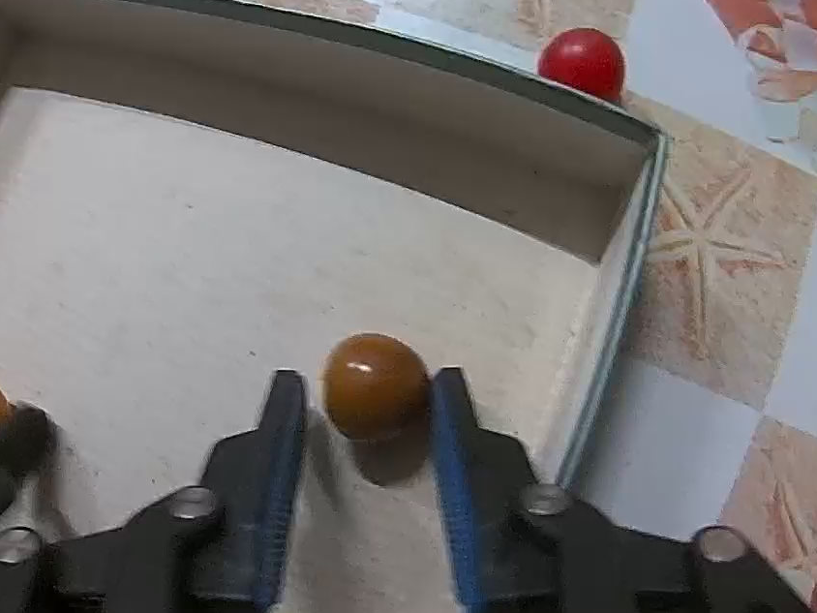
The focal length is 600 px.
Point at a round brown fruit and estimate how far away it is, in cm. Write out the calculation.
Pixel: (376, 381)
Edge pixels: (323, 386), (428, 386)
Apparent size = 428 - 323 = 105 px
Physical size ≈ 2.0 cm
Depth = focal length · physical size / apparent size = 600 · 2.0 / 105 = 11.4 cm
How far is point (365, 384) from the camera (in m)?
0.108
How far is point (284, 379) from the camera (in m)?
0.119
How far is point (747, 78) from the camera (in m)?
0.132
